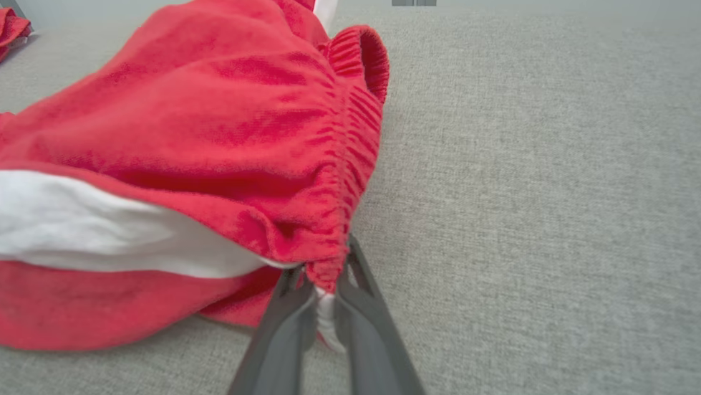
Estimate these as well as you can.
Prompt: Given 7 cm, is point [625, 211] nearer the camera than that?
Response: no

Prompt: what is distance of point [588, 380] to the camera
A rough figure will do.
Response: 0.11 m

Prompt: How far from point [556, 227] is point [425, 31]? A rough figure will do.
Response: 0.20 m

